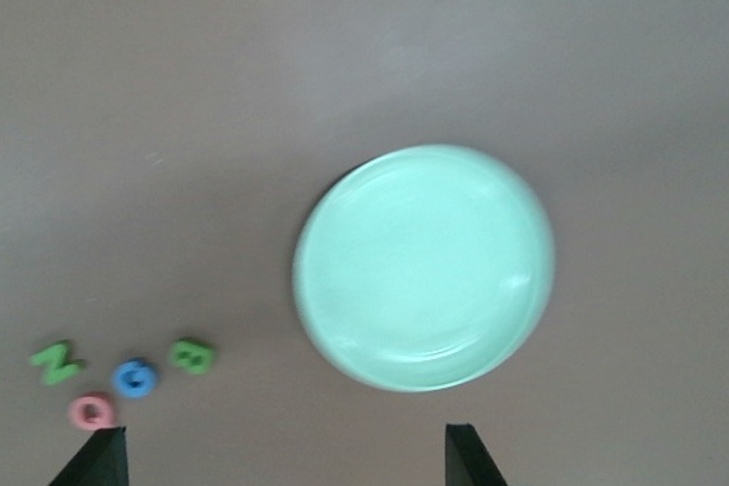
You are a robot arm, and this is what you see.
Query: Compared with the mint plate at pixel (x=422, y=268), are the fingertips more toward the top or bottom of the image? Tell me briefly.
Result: The fingertips are closer to the bottom edge than the mint plate at pixel (x=422, y=268).
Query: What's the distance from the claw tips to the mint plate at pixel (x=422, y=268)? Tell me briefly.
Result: That's about 11.8 inches.
